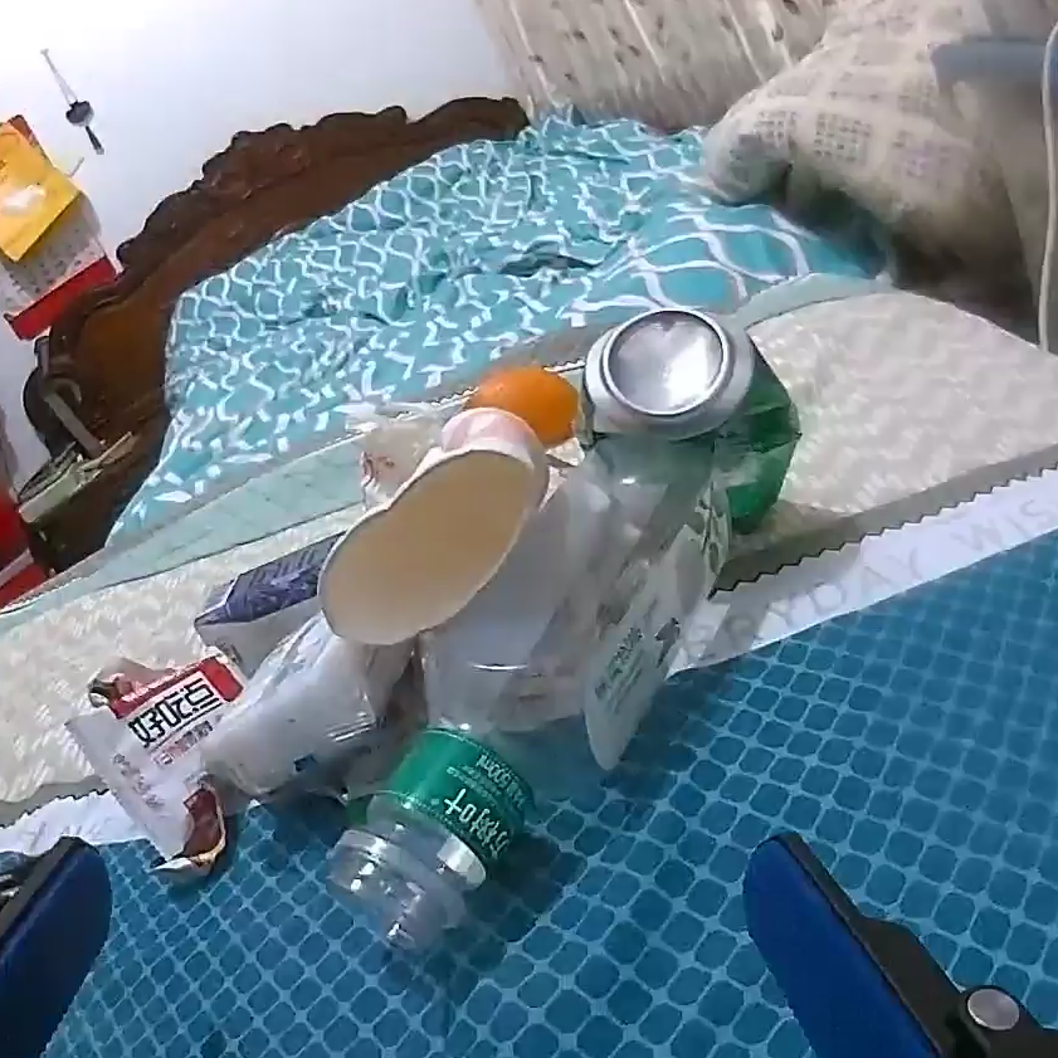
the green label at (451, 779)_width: 2.5 centimeters
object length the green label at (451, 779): 3.9 centimeters
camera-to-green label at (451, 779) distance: 21.2 centimeters
